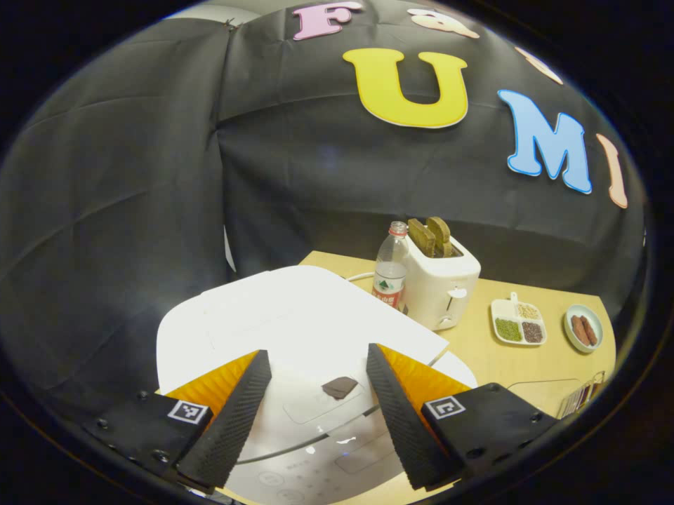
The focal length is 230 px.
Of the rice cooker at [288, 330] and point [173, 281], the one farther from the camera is point [173, 281].
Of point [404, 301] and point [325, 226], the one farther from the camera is point [325, 226].
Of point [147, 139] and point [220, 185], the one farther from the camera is point [220, 185].
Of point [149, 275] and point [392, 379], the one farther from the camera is point [149, 275].
